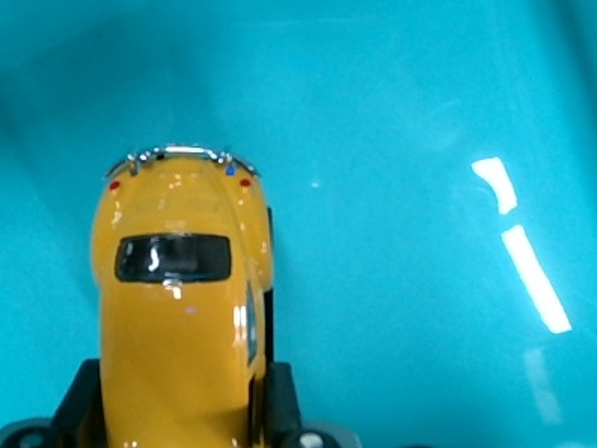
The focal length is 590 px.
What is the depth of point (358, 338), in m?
0.224
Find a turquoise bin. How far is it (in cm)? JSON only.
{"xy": [437, 18], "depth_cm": 19.5}
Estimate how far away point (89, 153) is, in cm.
22.0
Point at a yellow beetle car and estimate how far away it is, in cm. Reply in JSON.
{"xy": [183, 225], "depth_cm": 13.7}
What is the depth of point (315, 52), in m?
0.202
